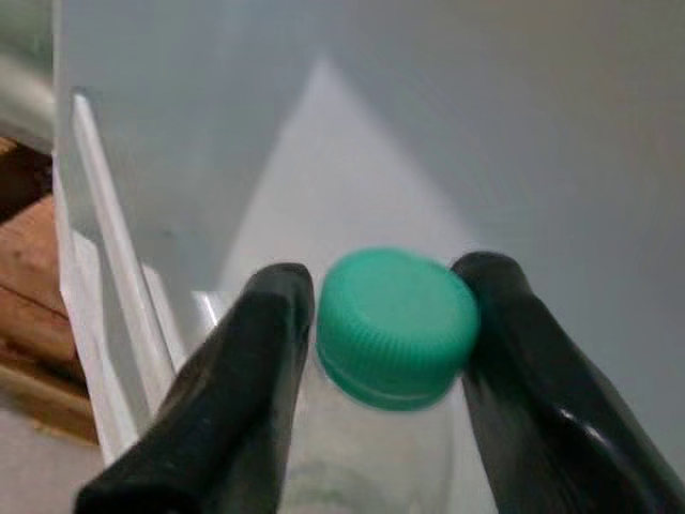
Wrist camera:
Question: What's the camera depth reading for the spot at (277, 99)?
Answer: Estimated at 23.9 centimetres.

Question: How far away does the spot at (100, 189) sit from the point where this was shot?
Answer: Roughly 20.7 centimetres.

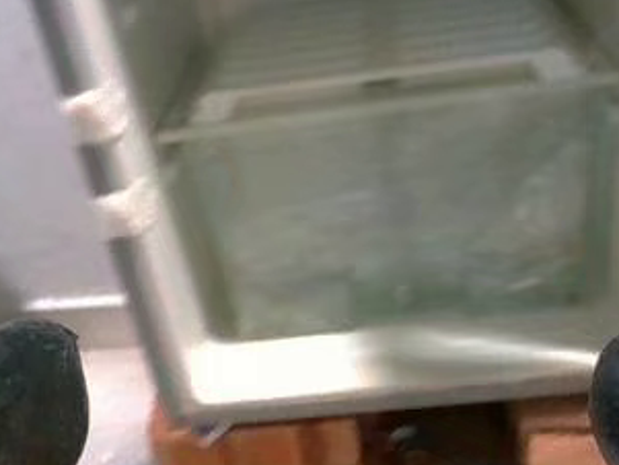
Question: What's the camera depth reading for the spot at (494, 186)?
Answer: Estimated at 74.2 centimetres.

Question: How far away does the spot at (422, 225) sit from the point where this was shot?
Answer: Roughly 76.8 centimetres.

